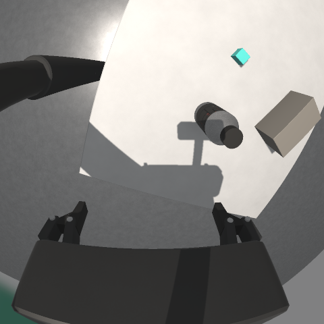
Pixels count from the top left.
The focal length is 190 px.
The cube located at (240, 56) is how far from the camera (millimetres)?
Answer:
Depth: 275 mm.
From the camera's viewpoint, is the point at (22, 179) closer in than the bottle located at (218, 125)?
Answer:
Nope
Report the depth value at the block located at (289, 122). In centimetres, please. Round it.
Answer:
Somewhere near 28 cm.
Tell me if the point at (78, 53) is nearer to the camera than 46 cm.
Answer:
Nope
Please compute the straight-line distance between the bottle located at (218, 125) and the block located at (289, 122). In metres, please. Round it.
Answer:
approx 0.16 m
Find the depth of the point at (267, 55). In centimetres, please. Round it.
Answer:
29 cm or so.
